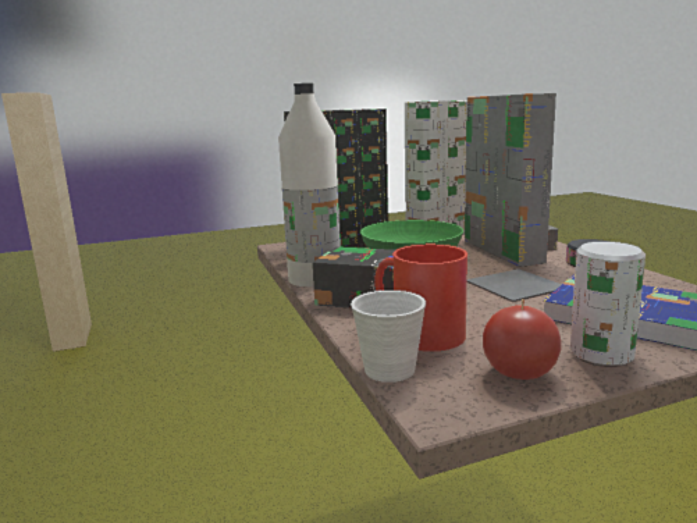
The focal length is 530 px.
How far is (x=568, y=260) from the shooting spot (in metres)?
0.904

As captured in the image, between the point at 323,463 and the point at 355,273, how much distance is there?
3.796ft

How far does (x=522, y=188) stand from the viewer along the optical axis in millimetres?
871

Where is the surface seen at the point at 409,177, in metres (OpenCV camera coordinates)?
(0.125, -0.171, 1.078)

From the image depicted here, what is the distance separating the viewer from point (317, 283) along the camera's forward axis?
761 mm

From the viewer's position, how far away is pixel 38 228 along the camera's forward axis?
247.2 centimetres

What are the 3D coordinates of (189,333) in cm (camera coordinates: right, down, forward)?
(-80.7, 36.4, 277.2)

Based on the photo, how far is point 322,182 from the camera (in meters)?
0.814

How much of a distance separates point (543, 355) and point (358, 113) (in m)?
0.641

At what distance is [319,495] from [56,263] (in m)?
1.727

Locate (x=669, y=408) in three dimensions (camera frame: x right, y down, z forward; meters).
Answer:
(1.163, 0.531, 1.901)

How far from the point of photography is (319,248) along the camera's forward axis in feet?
2.750

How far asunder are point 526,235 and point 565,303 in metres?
0.250

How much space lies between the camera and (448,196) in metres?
1.099

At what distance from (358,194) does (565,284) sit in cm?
44.7

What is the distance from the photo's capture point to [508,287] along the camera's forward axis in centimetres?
80.1

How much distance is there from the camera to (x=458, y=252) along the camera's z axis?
64.1 centimetres

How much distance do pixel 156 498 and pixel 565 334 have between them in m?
1.399
